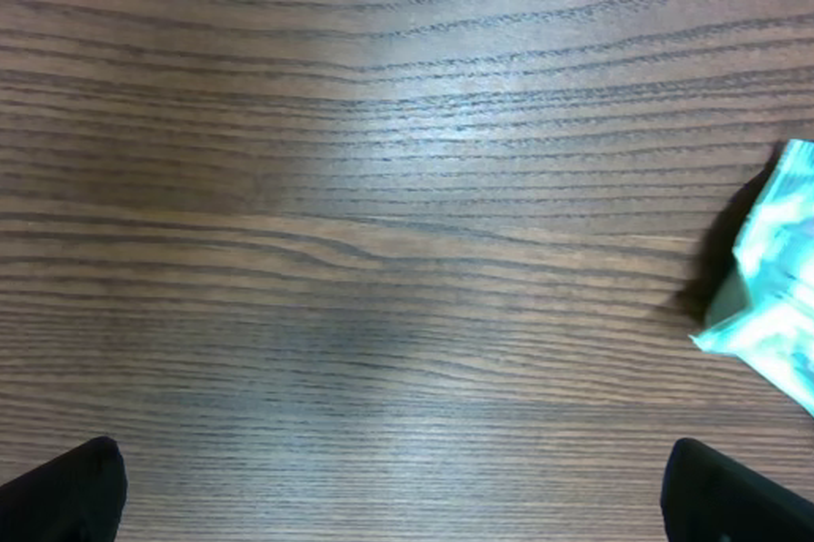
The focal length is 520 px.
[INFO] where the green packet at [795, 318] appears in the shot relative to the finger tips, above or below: above
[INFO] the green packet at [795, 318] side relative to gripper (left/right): right
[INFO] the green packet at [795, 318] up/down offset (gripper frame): 3.0cm down
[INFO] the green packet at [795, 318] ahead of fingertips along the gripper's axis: 10.9cm
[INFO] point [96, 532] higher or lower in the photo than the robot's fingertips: lower
